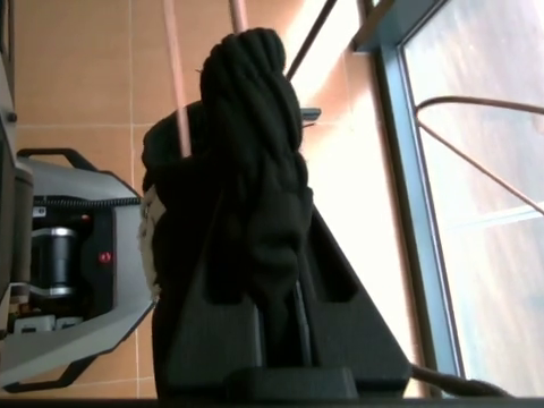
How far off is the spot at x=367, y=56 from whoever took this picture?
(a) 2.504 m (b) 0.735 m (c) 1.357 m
c
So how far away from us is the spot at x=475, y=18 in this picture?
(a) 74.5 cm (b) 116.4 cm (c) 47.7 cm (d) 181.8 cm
b
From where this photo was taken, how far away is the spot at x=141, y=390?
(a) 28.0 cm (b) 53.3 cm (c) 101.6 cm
c
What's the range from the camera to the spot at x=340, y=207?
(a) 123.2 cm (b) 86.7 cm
a
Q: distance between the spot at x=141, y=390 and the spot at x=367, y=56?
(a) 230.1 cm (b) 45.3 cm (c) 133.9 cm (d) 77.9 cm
c
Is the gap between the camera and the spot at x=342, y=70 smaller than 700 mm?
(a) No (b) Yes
a
